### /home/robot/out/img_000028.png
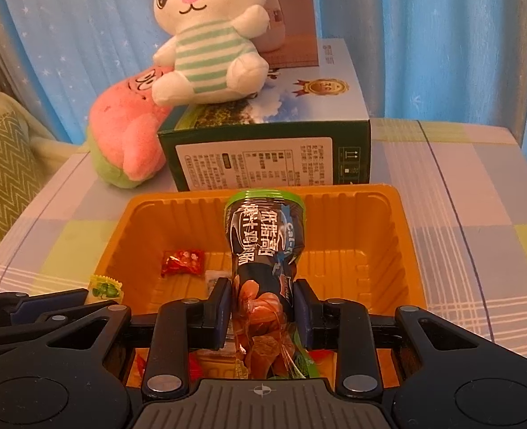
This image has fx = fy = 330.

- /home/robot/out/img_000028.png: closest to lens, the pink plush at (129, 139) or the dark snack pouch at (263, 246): the dark snack pouch
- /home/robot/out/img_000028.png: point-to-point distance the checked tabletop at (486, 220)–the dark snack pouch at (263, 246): 32.1 centimetres
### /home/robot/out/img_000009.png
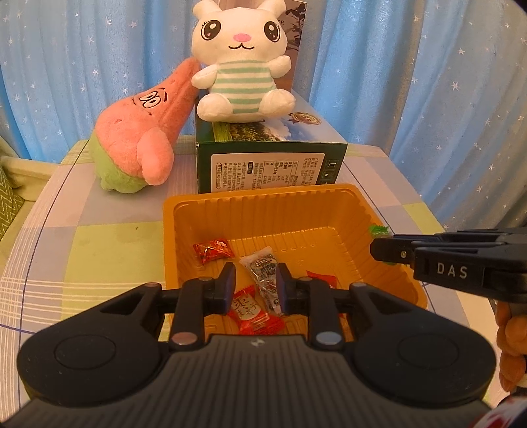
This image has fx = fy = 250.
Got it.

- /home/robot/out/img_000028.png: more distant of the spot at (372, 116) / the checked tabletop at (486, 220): the spot at (372, 116)
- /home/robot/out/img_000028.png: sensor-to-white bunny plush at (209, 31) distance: 27.3 centimetres
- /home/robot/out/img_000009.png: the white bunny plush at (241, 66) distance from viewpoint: 25.4 centimetres
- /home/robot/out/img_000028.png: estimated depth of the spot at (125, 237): 31.1 centimetres
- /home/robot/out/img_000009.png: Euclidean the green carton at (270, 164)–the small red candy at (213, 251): 13.2 centimetres
